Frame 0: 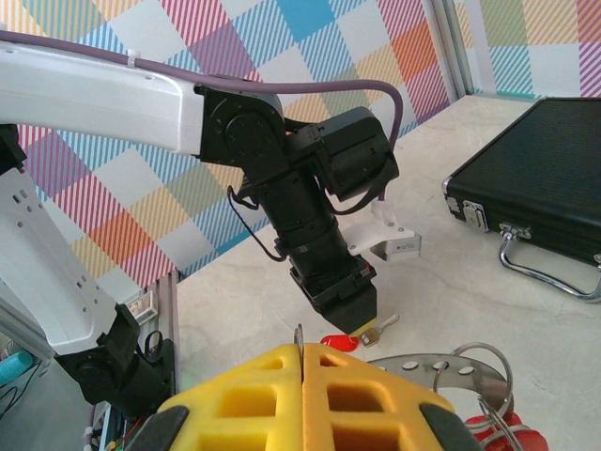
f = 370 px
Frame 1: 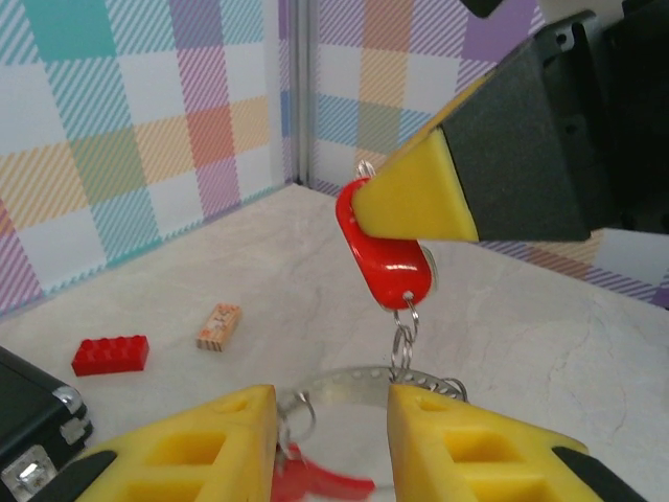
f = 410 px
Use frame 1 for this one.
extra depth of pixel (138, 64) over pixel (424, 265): 39.9 centimetres
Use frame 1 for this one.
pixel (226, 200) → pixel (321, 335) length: 38.4 centimetres
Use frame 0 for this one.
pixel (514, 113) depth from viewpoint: 62.4 centimetres
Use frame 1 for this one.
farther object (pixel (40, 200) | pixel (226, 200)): pixel (226, 200)
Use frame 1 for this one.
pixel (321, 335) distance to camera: 46.2 centimetres
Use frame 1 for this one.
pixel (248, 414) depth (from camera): 7.5 centimetres
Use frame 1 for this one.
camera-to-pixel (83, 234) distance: 55.1 centimetres
